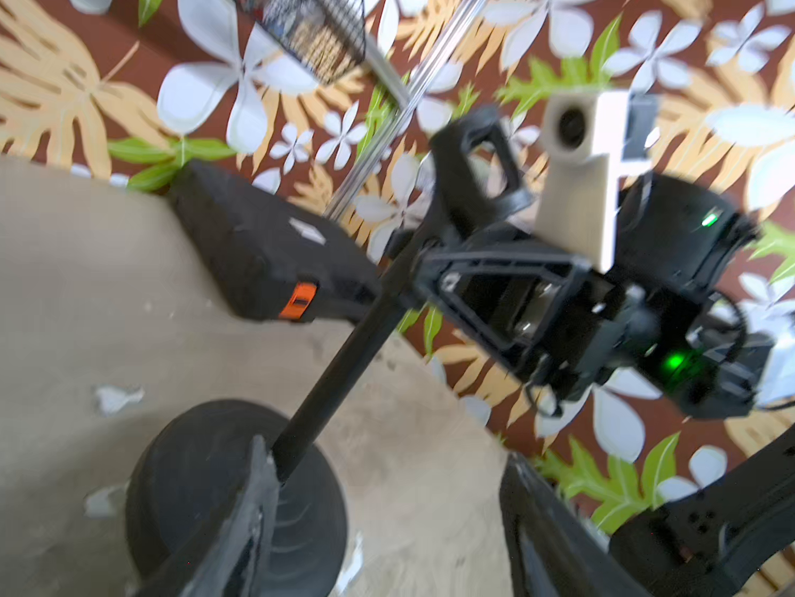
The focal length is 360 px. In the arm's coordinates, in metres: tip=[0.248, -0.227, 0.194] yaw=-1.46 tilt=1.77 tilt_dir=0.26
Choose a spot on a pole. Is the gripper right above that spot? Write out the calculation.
Pole: at (346, 367)
Going straight down, the gripper lands: below the image
Offset right in the image ≈ -0.013 m
Offset up in the image ≈ 0.082 m
Image right, in the arm's axes = (cos(yaw), sin(yaw)) = (cos(-1.46), sin(-1.46)) = (0.111, -0.994)
Image up, in the arm's axes = (-sin(yaw), cos(yaw)) = (0.994, 0.111)
Move = offset right × image right + offset up × image up = -0.013 × (0.111, -0.994) + 0.082 × (0.994, 0.111) = (0.080, 0.022) m
New position = tip + move = (0.248, -0.227) + (0.080, 0.022) = (0.328, -0.205) m
Distance to move = √(0.080² + 0.022²) = 0.083 m
Lined up (within 0.02 m)? 0.083 ≥ 0.02, so no
